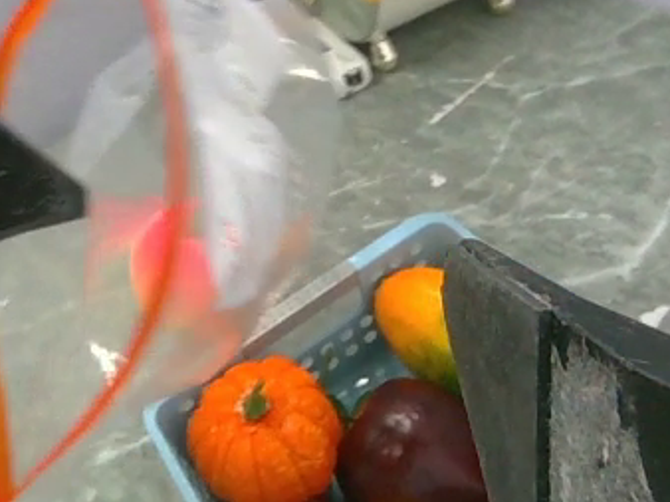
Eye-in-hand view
(1) What's the remaining forward stroke to the light blue basket at <341, 348>?
Solution: 0.131 meters
(2) Does the end effector need a leftward or rightward shift to align with the light blue basket at <341, 348>?
Solution: Right
